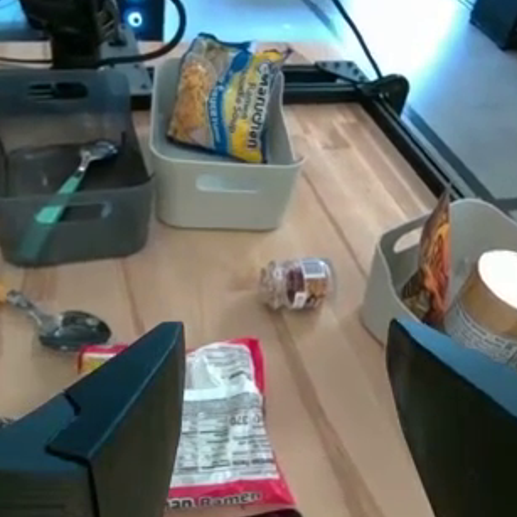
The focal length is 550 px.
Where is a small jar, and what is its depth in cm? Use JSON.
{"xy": [300, 278], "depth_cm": 44.2}
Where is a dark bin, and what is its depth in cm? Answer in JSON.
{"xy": [53, 110], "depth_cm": 58.2}
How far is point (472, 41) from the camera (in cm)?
331.2
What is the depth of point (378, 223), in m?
0.566
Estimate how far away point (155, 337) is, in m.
0.098
